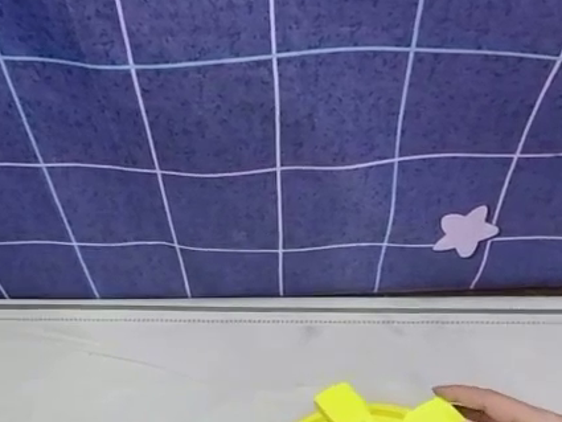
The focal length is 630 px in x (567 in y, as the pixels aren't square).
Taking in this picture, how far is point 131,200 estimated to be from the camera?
584 mm

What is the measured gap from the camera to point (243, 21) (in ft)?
1.515

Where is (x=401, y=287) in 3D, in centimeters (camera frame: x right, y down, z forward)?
(13.3, 9.5, 69.3)

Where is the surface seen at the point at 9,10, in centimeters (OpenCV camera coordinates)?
(-18.8, -15.1, 45.0)

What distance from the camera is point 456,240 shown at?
62.5cm

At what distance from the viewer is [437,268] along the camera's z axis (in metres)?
0.659

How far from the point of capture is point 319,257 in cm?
64.3

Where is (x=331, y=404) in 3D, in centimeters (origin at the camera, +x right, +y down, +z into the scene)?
(3.7, 15.8, 45.1)

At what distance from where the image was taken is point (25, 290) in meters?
0.696

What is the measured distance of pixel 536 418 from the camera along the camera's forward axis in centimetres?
39.5

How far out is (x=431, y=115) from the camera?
1.750 ft

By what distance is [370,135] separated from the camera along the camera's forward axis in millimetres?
541

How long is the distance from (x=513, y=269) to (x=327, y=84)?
1.028 ft
